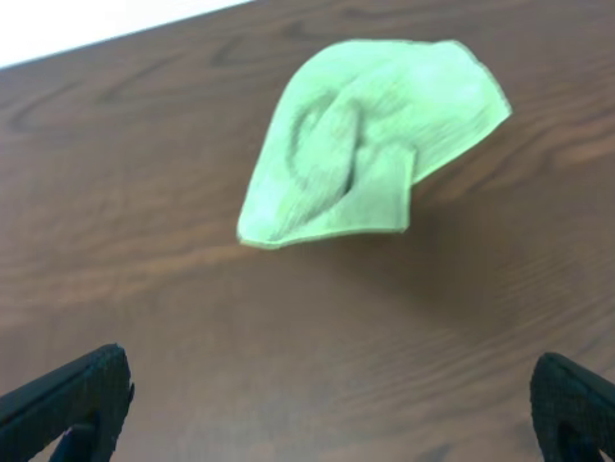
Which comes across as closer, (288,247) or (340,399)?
(340,399)

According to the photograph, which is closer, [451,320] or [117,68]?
[451,320]

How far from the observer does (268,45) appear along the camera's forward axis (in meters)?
0.478

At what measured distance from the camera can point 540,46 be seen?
423mm

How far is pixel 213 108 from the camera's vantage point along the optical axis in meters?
0.447

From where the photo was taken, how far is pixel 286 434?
11.75 inches

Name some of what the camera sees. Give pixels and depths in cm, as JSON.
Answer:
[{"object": "cloth", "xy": [363, 143], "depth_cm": 37.4}]

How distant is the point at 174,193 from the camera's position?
0.405 m

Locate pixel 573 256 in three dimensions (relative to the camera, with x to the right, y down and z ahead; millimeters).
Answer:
(214, 20, 323)

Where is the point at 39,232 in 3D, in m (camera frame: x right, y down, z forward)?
(-0.256, 0.002, 0.407)

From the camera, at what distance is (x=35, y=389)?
0.071 m

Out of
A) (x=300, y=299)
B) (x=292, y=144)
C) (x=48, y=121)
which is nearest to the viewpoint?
(x=300, y=299)

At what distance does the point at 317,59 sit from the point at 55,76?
32.1 centimetres

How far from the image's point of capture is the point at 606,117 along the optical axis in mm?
374

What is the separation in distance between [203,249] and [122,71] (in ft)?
0.870

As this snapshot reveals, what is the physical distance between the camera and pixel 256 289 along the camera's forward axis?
35.0cm

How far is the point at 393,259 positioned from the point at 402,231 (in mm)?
27

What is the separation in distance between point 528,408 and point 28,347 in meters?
0.395
